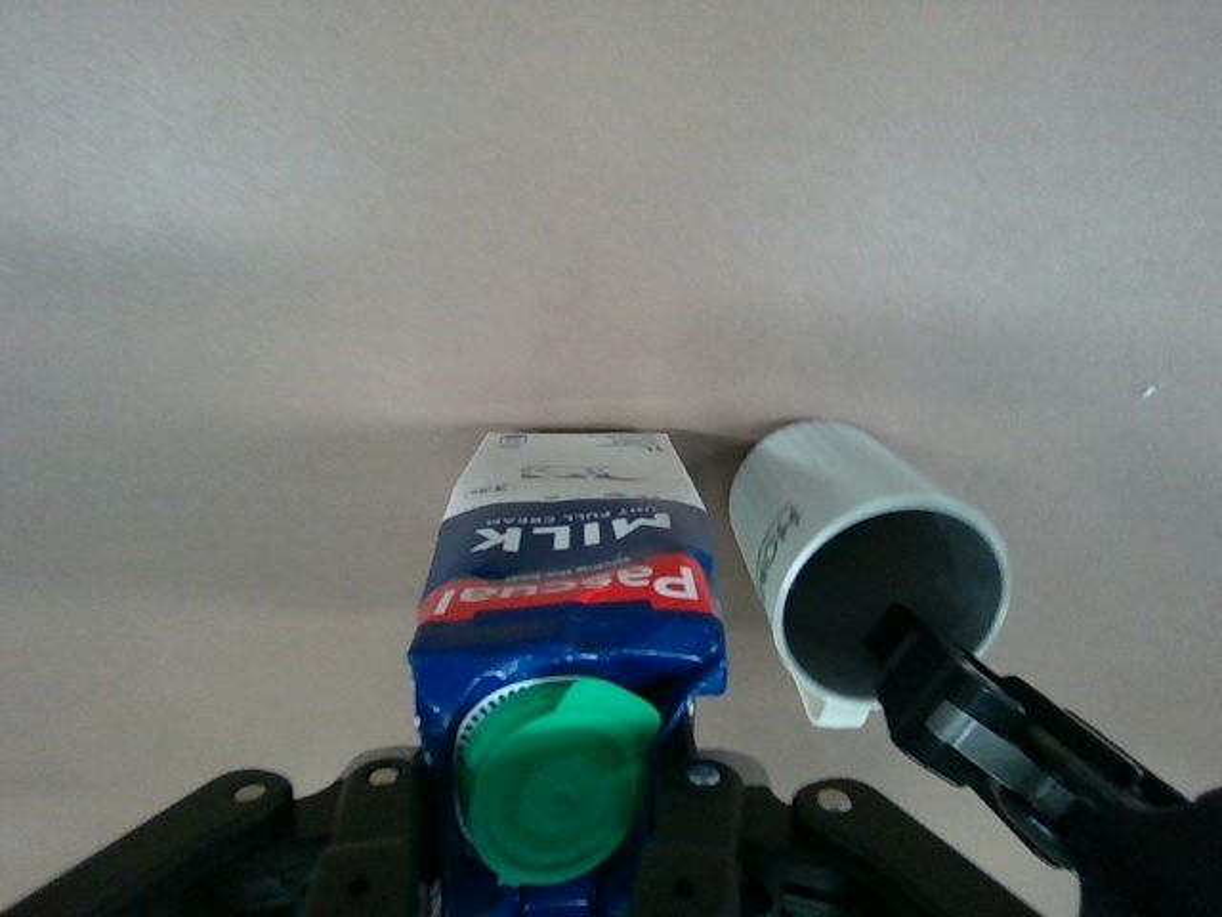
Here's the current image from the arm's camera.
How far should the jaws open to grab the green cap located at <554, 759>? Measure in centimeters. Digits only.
2.9
